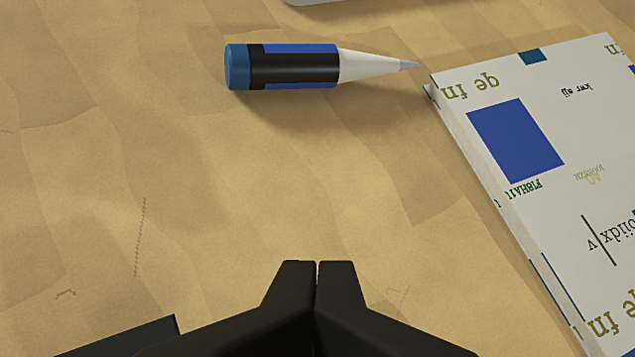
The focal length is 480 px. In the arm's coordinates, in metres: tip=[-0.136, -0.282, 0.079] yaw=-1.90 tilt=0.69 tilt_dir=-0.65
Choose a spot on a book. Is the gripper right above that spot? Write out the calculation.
Book: pixel (559, 172)
Going straight down, the gripper lands at: (293, 325)
Error right in the image ≈ 0.114 m
Error up in the image ≈ 0.069 m
Image right, in the arm's axes = (cos(yaw), sin(yaw)) = (cos(-1.90), sin(-1.90)) = (-0.323, -0.946)
Image up, in the arm's axes = (-sin(yaw), cos(yaw)) = (0.946, -0.323)
Move = error right * image right + error up * image up = 0.114 * (-0.323, -0.946) + 0.069 * (0.946, -0.323) = (0.028, -0.130) m
Target = tip + move = (-0.136, -0.282) + (0.028, -0.130) = (-0.108, -0.412) m
Length of the move = sqrt(0.028^2 + (-0.130)^2) = 0.133 m
Lined up (within 0.02 m)? 0.133 >= 0.02, so no
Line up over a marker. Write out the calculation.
Marker: pixel (302, 65)
Going straight down, the gripper lands at: (293, 325)
Error right in the image ≈ -0.003 m
Error up in the image ≈ 0.098 m
Image right, in the arm's axes = (cos(yaw), sin(yaw)) = (cos(-1.90), sin(-1.90)) = (-0.323, -0.946)
Image up, in the arm's axes = (-sin(yaw), cos(yaw)) = (0.946, -0.323)
Move = error right * image right + error up * image up = -0.003 * (-0.323, -0.946) + 0.098 * (0.946, -0.323) = (0.094, -0.029) m
Target = tip + move = (-0.136, -0.282) + (0.094, -0.029) = (-0.042, -0.311) m
Length of the move = sqrt(0.094^2 + (-0.029)^2) = 0.098 m
Lined up to begin with (within 0.02 m)? 0.098 >= 0.02, so no
